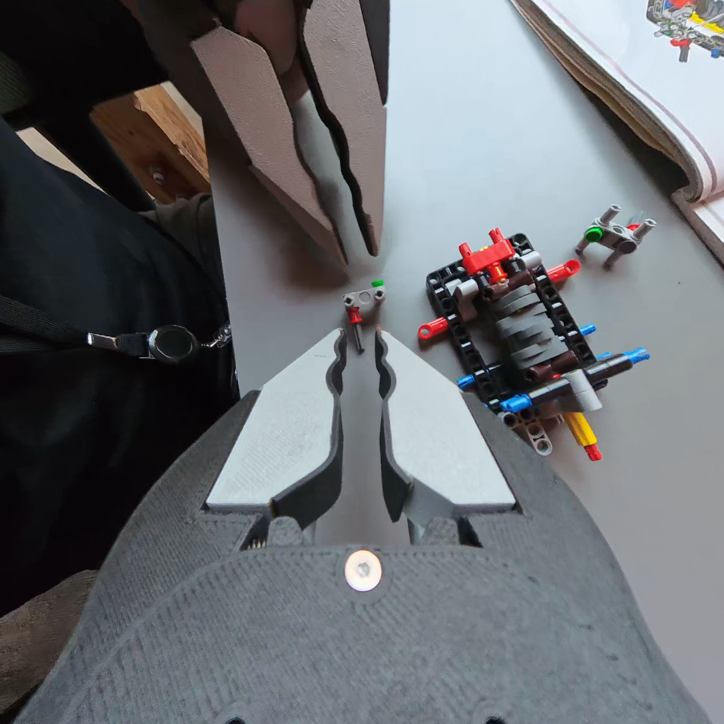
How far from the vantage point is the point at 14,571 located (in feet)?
0.578

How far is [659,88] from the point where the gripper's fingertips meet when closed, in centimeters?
20.0

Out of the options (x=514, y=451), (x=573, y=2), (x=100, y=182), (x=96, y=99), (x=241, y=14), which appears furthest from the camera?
(x=100, y=182)

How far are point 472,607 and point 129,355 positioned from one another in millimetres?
232

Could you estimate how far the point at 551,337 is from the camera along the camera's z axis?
12.9 centimetres

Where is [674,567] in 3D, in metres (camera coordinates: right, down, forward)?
(0.139, 0.092, 0.135)

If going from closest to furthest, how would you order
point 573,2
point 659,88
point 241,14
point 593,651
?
point 593,651
point 241,14
point 659,88
point 573,2

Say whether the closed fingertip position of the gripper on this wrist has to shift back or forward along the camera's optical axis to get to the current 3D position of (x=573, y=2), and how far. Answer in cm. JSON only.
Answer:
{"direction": "forward", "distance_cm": 2.5}

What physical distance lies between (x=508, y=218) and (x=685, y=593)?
19.7 centimetres

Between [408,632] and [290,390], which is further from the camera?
[290,390]

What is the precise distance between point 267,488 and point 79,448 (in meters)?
0.188

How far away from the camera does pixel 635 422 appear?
0.147 metres

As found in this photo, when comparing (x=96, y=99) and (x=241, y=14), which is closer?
(x=241, y=14)

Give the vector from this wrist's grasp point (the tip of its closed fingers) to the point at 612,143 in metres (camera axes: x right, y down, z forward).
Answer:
(0.141, -0.109, 0.018)

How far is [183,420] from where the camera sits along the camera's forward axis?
242mm

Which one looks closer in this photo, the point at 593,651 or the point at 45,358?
the point at 593,651

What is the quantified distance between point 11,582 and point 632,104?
440 mm

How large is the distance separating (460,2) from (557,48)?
0.073 metres

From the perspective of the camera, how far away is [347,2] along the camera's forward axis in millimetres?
115

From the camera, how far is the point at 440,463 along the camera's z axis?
7.3cm

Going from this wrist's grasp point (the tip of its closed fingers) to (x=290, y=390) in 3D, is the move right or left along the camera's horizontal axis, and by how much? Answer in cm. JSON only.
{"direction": "left", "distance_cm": 2.2}

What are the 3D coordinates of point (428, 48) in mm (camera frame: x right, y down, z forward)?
(43, -204, 198)

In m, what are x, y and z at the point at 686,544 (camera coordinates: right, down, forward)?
(0.145, 0.082, 0.136)

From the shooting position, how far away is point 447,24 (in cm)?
19.9

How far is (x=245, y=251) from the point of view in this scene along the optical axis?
0.194 meters

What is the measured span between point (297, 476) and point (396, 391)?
0.040 meters

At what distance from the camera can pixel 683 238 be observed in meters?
0.157
